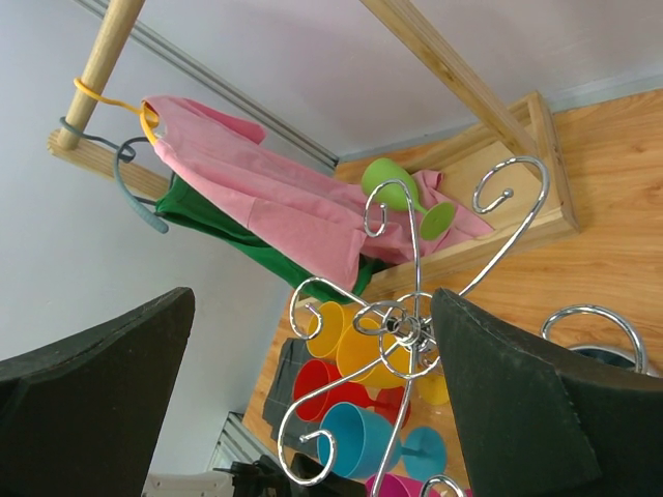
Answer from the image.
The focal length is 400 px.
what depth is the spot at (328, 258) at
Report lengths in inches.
22.4
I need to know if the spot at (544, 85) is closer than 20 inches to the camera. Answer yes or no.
no
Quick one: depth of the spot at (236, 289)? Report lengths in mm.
1025
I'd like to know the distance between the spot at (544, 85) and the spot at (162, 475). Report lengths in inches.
32.3
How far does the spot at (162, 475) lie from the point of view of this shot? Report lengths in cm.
56.1
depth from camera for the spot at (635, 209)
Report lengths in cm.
48.8
